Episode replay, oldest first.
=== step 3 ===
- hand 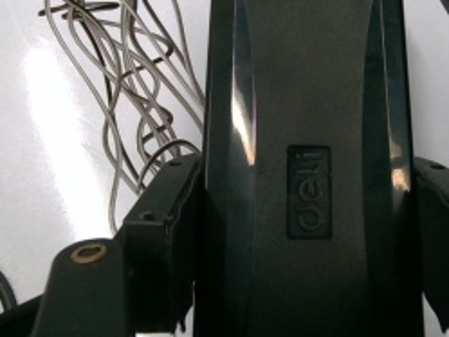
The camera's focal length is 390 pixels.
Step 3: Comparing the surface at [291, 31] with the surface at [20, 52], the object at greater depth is the surface at [20, 52].
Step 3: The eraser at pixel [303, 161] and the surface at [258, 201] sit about 0.012 meters from each other.
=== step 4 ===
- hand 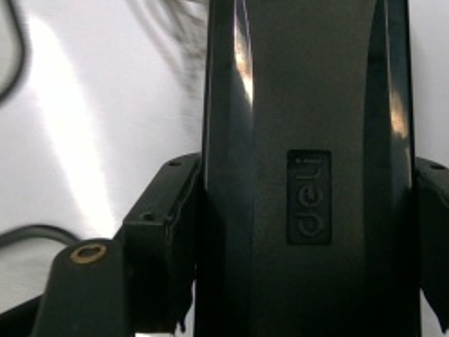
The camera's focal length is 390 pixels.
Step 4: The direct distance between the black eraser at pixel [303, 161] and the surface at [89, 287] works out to 0.045 meters.
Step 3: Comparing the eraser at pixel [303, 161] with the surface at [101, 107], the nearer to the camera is the eraser at pixel [303, 161].
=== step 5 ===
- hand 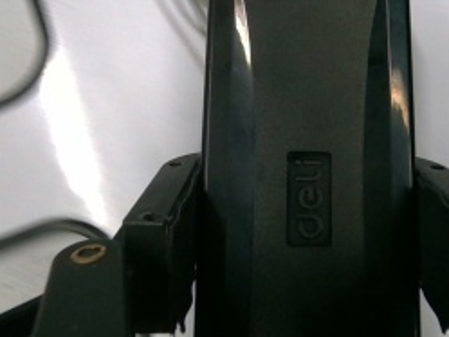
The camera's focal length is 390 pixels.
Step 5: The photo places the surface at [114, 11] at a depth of 0.124 meters.
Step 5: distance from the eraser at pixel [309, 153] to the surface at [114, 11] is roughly 0.083 meters
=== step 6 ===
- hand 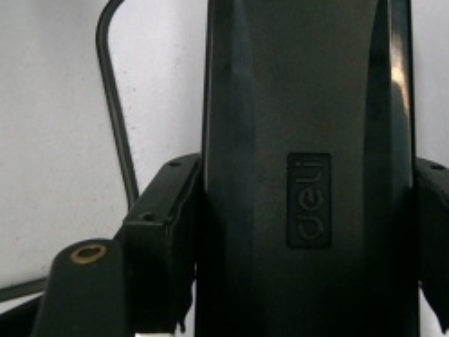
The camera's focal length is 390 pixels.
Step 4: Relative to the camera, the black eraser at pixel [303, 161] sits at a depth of 0.078 meters.
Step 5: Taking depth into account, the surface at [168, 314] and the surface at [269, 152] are 0.035 meters apart.
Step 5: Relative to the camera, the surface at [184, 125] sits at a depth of 0.119 meters.
